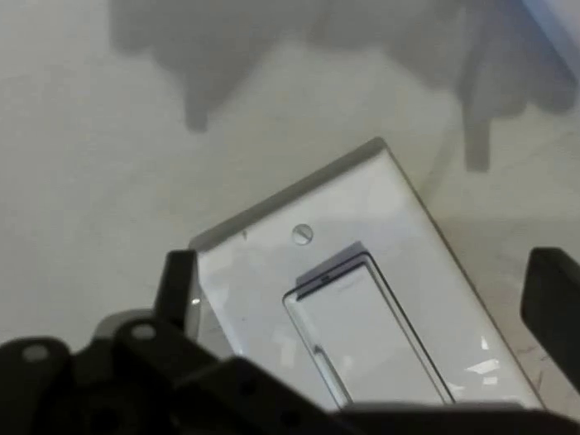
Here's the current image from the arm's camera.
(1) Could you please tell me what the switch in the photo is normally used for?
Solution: Turning lights on and off.
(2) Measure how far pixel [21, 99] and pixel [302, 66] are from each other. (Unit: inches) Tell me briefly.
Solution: Somewhere around 4.1 inches.
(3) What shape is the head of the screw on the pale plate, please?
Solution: The head of the screw is round.
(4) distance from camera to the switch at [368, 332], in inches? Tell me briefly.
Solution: Its depth is about 7.6 inches.
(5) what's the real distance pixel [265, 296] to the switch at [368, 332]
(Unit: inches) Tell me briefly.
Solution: The distance is about 1.4 inches.
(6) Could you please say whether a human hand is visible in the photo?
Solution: No, there is no human hand visible in the photo.
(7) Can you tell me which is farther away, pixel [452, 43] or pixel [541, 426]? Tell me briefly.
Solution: Pixel [452, 43] is further.
